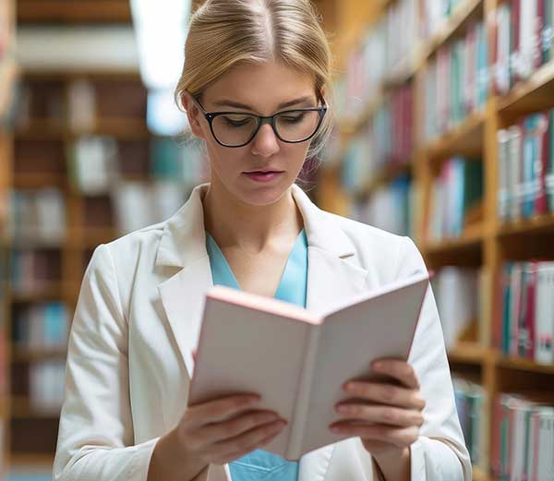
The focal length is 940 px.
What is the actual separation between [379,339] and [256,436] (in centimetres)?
20

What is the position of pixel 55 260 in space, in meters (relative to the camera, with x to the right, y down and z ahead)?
(-1.72, 0.16, 7.29)

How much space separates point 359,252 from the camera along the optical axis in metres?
1.59

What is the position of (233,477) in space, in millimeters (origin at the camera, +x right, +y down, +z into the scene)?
(-68, 369, 1455)

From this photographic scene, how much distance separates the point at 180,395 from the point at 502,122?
1762 mm

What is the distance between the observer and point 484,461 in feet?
9.50

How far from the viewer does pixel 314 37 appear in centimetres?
154

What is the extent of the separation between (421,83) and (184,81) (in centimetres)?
252

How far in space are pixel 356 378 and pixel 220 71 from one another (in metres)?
0.52

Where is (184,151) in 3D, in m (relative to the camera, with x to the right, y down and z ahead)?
(-0.70, -0.67, 7.10)

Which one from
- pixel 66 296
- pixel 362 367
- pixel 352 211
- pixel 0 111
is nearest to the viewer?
pixel 362 367

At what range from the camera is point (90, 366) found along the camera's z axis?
1.43m

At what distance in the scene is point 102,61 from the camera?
720cm

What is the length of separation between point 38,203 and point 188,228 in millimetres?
5735

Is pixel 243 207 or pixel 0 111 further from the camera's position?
pixel 0 111

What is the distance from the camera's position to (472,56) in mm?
3146

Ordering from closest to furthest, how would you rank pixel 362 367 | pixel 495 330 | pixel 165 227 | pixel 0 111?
pixel 362 367
pixel 165 227
pixel 495 330
pixel 0 111

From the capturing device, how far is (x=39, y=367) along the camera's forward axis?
277 inches

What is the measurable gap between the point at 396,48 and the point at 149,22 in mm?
3126

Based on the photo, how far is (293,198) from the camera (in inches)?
65.6

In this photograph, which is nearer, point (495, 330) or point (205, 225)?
point (205, 225)

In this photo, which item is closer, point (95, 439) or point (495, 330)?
point (95, 439)

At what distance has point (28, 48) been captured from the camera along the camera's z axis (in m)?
7.14
